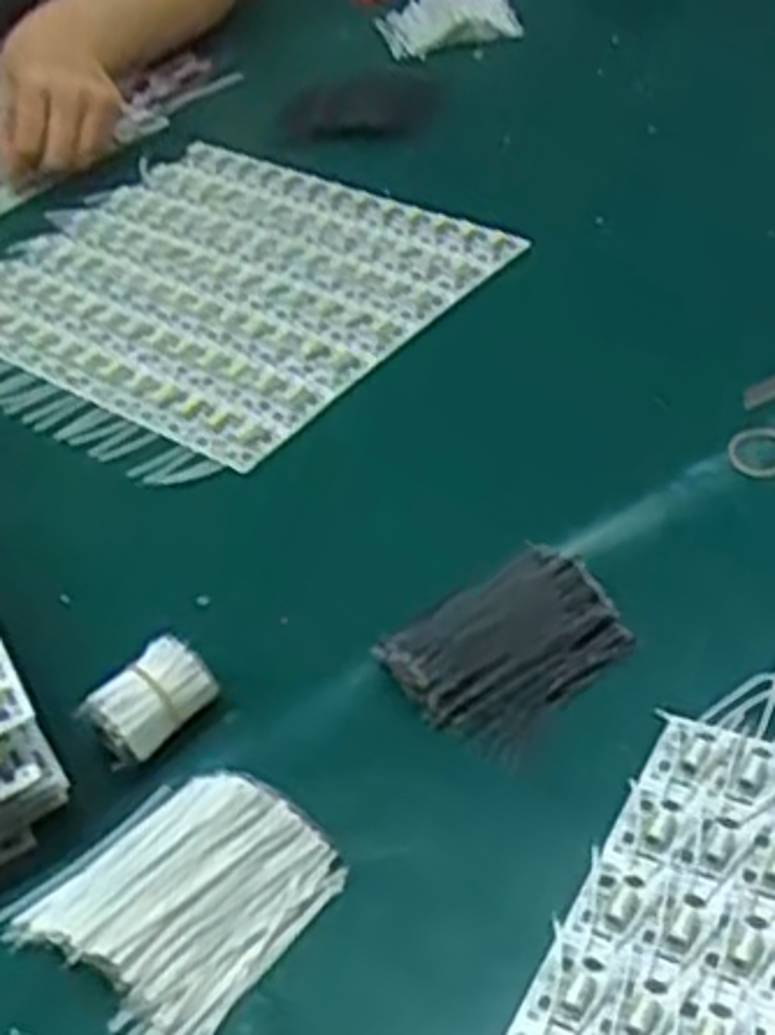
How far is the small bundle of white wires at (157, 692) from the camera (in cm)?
54.8
